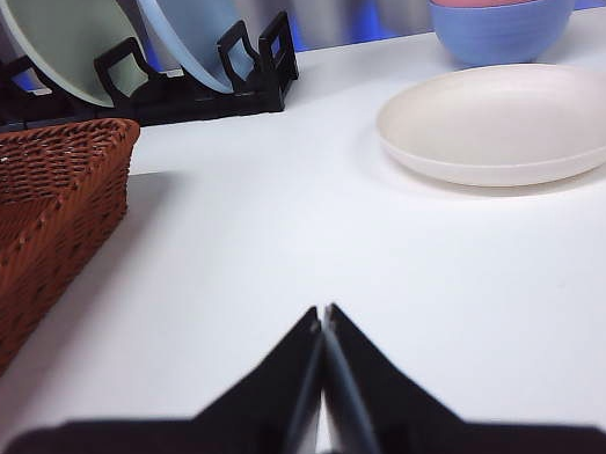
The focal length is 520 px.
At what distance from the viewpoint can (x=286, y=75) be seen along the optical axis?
63.4 cm

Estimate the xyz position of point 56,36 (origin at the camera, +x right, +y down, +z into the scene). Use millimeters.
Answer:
(-277, -214, 598)

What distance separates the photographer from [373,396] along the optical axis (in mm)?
86

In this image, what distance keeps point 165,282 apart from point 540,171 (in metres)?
0.25

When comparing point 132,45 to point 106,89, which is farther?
point 132,45

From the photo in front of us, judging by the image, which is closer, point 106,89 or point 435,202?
point 435,202

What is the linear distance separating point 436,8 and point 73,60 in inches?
16.00

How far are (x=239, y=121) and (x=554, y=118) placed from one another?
31.8cm

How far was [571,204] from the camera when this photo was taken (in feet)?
1.09

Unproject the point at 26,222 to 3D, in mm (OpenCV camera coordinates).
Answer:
(-217, -3, 421)

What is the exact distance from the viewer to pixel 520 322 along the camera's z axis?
0.26 metres

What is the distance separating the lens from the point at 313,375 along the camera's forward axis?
0.327 feet

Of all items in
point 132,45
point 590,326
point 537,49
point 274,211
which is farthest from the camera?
point 132,45

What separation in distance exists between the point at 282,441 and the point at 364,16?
75.4 centimetres

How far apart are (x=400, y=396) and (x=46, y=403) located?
0.25 m

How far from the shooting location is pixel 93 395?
0.28m

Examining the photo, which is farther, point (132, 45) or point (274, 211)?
point (132, 45)

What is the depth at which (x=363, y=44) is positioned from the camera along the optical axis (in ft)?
2.44

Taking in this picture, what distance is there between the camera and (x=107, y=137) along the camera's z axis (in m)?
0.43

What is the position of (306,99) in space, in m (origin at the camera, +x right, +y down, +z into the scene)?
(0.004, -0.147, 0.597)

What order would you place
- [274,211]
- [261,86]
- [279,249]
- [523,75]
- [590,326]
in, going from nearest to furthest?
1. [590,326]
2. [279,249]
3. [274,211]
4. [523,75]
5. [261,86]

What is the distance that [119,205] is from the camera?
0.42 m

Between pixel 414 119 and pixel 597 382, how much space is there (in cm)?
29.0
